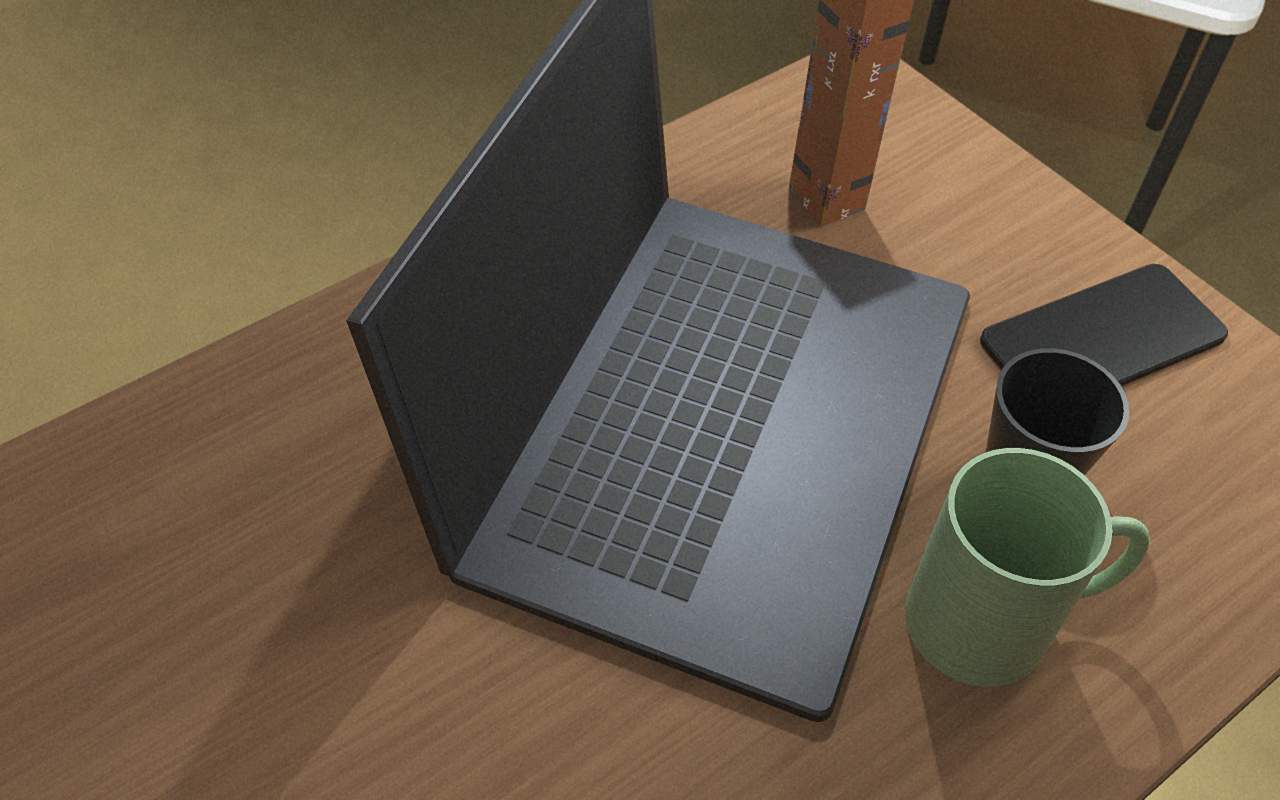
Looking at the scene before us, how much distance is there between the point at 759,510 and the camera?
742 mm

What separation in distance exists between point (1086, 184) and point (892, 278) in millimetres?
1231

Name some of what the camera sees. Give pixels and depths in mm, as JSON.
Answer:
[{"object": "laptop", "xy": [650, 388], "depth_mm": 795}, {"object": "mug", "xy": [1022, 537], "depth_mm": 702}]

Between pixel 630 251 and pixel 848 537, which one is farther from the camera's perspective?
pixel 630 251

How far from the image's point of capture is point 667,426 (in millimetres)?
777

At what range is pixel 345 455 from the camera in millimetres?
772

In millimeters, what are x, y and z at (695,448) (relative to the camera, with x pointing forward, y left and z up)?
(767, -34, -29)

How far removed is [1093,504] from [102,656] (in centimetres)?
52.9

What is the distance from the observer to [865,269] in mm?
864

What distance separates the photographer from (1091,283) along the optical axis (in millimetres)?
878

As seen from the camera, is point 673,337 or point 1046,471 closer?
point 1046,471

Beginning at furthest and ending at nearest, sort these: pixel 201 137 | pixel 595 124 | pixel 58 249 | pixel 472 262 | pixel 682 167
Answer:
1. pixel 201 137
2. pixel 58 249
3. pixel 682 167
4. pixel 595 124
5. pixel 472 262

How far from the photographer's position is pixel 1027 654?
66.4 cm

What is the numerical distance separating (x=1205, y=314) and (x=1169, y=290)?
29mm

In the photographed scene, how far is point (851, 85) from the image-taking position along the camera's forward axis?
806 millimetres

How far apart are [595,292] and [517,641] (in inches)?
9.23

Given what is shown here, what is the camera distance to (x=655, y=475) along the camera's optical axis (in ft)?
2.473

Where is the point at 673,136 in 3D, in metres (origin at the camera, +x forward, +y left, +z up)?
(0.960, -0.025, 0.200)
